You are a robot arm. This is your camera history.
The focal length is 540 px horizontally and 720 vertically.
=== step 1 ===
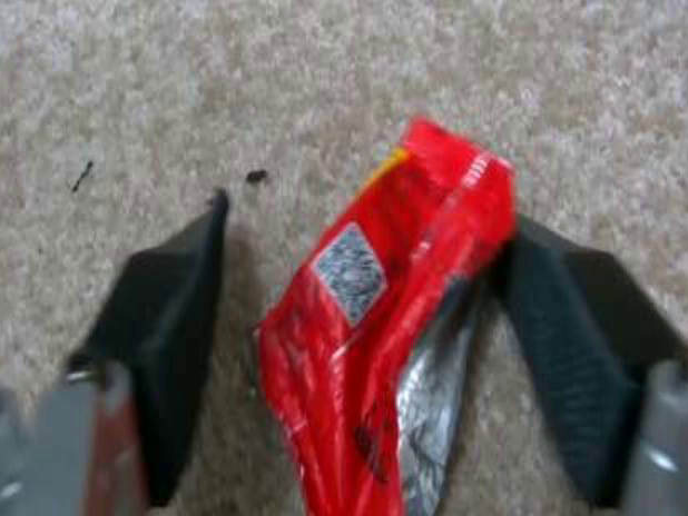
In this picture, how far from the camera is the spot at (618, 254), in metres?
0.122

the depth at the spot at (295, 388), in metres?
0.105

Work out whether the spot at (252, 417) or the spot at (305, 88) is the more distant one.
spot at (305, 88)

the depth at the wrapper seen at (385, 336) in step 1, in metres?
0.104

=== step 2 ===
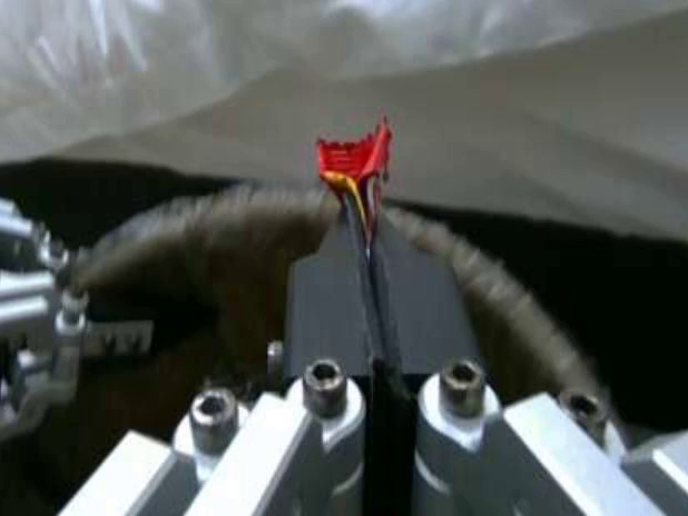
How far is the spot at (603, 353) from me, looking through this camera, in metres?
0.401

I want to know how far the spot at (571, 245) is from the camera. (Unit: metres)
0.379

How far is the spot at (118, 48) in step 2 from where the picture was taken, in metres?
0.397

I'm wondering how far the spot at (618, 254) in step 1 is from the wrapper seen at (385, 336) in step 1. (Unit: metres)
0.057

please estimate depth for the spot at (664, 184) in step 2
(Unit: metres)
0.320

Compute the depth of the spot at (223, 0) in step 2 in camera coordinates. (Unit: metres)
0.337

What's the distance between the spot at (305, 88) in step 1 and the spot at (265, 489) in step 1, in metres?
0.084

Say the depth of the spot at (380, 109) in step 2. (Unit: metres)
0.375

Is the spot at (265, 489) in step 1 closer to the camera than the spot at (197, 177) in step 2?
Yes

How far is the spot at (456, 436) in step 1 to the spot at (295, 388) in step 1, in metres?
0.033

